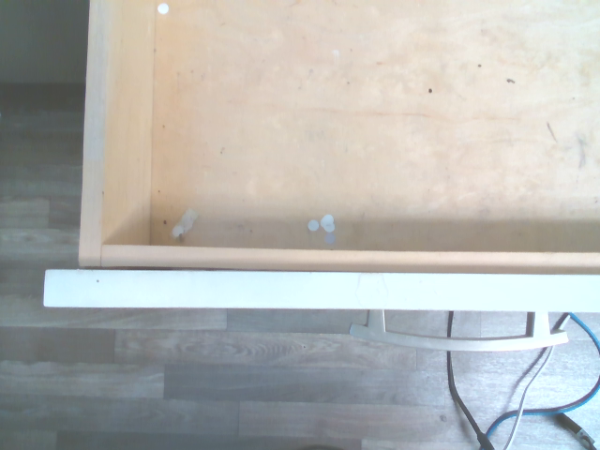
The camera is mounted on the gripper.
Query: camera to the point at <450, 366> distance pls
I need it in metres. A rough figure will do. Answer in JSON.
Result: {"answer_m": 1.09}
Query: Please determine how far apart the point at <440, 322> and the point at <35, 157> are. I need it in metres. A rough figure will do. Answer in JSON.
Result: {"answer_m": 0.87}
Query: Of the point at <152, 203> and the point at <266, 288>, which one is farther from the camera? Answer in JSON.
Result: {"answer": "point at <152, 203>"}
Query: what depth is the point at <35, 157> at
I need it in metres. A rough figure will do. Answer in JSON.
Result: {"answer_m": 1.15}
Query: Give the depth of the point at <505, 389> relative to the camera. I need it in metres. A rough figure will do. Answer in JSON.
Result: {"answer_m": 1.09}
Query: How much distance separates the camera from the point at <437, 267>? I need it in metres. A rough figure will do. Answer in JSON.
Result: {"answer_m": 0.31}
